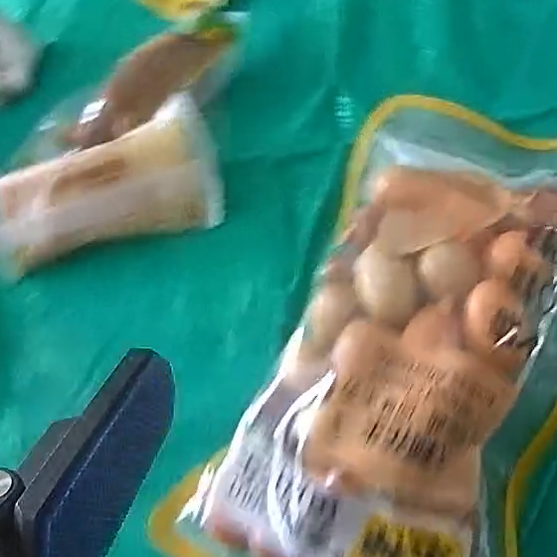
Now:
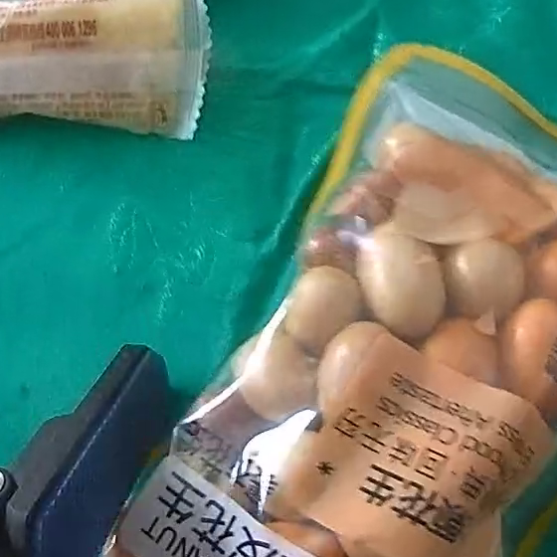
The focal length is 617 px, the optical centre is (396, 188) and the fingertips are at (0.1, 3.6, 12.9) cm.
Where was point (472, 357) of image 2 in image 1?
[436, 330]
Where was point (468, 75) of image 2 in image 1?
[439, 111]
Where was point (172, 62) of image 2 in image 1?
[188, 171]
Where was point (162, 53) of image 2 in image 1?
[179, 167]
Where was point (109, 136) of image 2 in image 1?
[158, 240]
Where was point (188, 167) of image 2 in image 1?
[223, 245]
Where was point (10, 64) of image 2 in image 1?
[68, 207]
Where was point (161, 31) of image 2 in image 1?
[172, 152]
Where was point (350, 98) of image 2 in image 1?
[341, 156]
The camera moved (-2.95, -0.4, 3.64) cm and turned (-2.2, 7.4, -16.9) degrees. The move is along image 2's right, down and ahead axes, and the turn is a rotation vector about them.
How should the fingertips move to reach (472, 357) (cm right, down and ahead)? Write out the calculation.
In image 1: (436, 330)
Lens distortion: small
Without the rotation = (436, 330) rotated by (2.2, -7.4, 16.9) degrees = (318, 300)
Parallax in x = 318 - 472 = -154 px
Pixels from centre = 318 - 396 = -78 px
Depth = (focal length * move right - pixels from centre * move ahead) / parallax = (617 * (-2.95) - (-78) * 3.64) / (-154) = (-1820.15 - (-283.92)) / (-154) = -1536.23 / (-154) = 10.0 cm
Right of the camera = (x - centre x) * depth / focal length = (472 - 396) * 10.0 / 617 = 1.2 cm
Down from the camera = (y - centre y) * depth / focal length = (357 - 188) * 10.0 / 617 = 2.7 cm
Offset = (right, down, depth) - fingertips = (1.2, 2.7, 10.0) - (0.1, 3.6, 12.9) = (1.1, -0.9, -2.9) cm
Between the fingers? maybe
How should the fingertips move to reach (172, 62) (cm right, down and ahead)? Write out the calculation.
In image 1: (188, 171)
Lens distortion: significant, but it mostly cancels in the depth
Without the rotation = (188, 171) rotated by (2.2, -7.4, 16.9) degrees = (114, 71)
Parallax in x = 114 - 172 = -58 px
Pixels from centre = 114 - 396 = -282 px
Depth = (focal length * move right - pixels from centre * move ahead) / parallax = (617 * (-2.95) - (-282) * 3.64) / (-58) = (-1820.15 - (-1026.48)) / (-58) = -793.67 / (-58) = 13.7 cm
Right of the camera: about -5.3 cm
Down from the camera: about -3.0 cm
Offset = (right, down, depth) - fingertips = (-5.3, -3.0, 13.7) - (0.1, 3.6, 12.9) = (-5.4, -6.6, 0.8) cm
Between the fingers? no
